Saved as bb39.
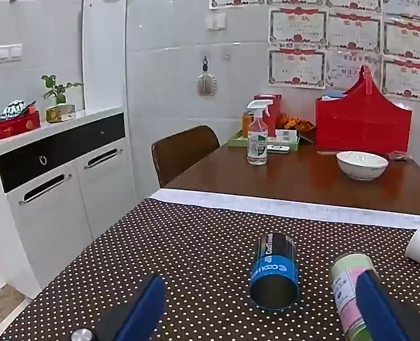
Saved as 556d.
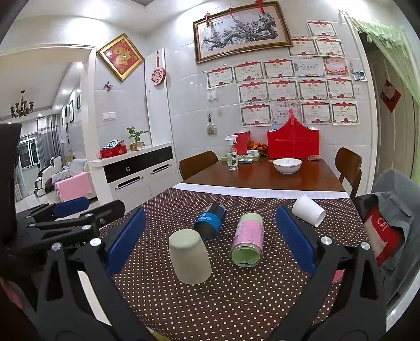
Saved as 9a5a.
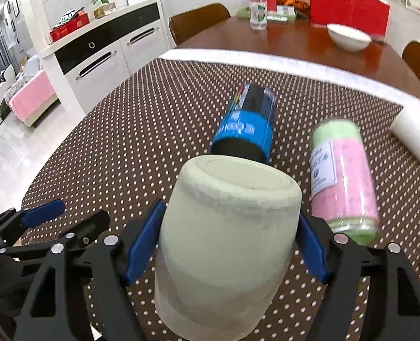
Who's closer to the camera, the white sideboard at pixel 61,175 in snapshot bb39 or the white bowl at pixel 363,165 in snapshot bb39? the white bowl
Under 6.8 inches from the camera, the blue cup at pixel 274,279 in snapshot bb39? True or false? false
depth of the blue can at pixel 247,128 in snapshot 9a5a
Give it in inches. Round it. 8 inches
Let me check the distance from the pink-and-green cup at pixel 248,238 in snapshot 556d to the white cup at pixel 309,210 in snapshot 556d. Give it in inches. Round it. 8 inches
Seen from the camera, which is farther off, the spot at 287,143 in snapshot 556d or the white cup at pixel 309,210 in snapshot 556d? the spot at 287,143 in snapshot 556d
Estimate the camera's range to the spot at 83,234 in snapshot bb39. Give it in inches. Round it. 56 inches
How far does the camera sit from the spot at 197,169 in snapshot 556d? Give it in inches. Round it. 46 inches
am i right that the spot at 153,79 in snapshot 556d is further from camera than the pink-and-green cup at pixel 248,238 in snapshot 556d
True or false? true
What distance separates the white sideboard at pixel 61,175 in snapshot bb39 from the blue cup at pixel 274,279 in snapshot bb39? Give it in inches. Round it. 48 inches
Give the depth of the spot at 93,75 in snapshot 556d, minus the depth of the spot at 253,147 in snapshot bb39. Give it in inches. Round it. 8 inches
